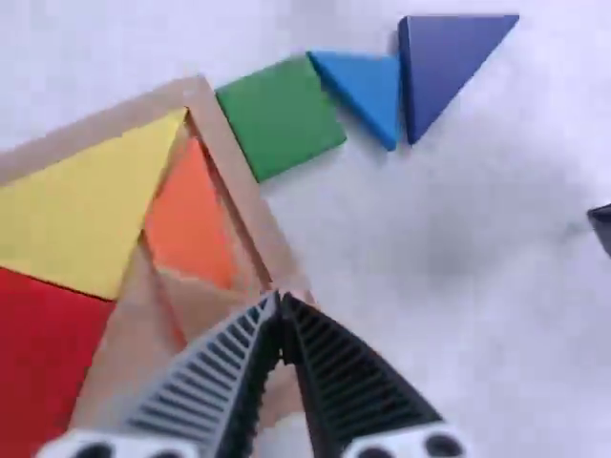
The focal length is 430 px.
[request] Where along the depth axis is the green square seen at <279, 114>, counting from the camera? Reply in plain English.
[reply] Roughly 146 millimeters from the viewpoint.
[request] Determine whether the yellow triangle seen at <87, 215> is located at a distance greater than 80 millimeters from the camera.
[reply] Yes
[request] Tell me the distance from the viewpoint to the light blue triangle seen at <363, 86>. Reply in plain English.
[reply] 149 millimeters from the camera.
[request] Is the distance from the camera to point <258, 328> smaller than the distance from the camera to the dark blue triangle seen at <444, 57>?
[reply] Yes
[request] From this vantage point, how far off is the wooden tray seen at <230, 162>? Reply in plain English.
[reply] I'd estimate 146 millimeters.
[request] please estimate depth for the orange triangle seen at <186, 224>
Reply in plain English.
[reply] The orange triangle seen at <186, 224> sits about 144 millimeters away.
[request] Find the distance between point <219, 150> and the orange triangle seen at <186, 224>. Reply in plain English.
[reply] It's about 27 millimeters.
